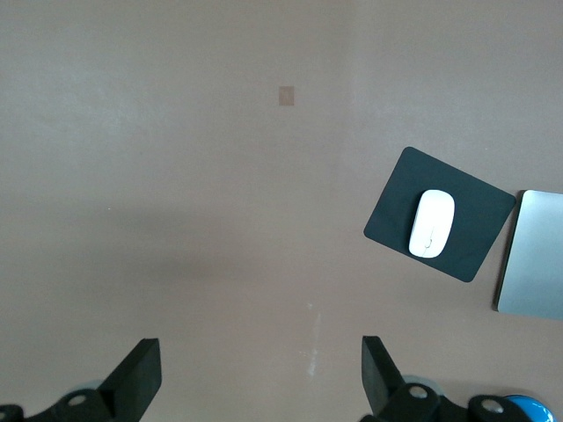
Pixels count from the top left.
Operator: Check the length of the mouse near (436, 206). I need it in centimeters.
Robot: Estimated 11.2 cm.
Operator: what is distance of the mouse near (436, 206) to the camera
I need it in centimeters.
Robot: Roughly 53.4 cm.
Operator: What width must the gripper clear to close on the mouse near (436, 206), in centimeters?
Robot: The mouse near (436, 206): about 6.0 cm.
